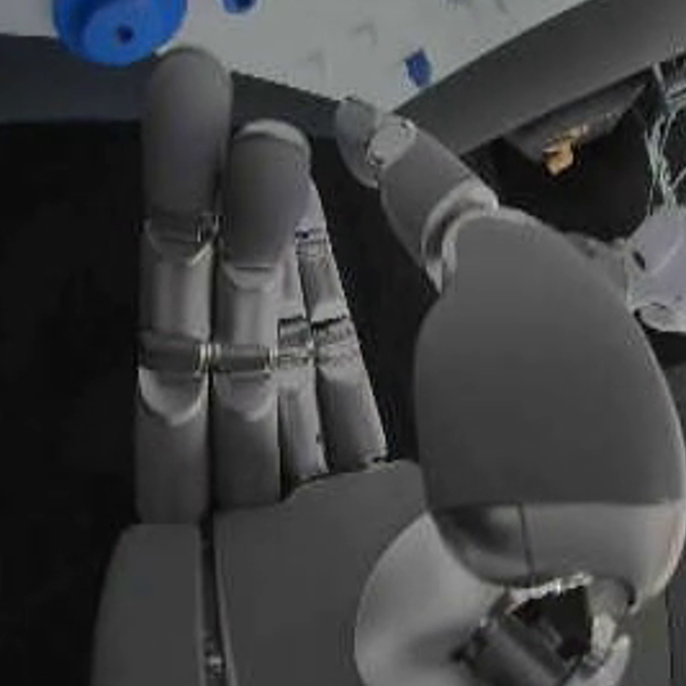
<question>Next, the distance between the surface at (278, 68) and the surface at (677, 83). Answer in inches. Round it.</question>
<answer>Approximately 51 inches.</answer>
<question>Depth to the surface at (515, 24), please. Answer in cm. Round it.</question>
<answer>The depth is 22 centimeters.</answer>
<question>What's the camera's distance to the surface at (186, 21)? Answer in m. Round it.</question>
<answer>It's roughly 0.14 meters from the lens.</answer>
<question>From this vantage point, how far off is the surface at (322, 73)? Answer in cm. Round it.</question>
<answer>That's 24 centimeters.</answer>
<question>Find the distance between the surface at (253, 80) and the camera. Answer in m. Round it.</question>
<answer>The surface at (253, 80) sits about 0.22 meters away.</answer>
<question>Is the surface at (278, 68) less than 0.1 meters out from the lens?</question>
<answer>No</answer>
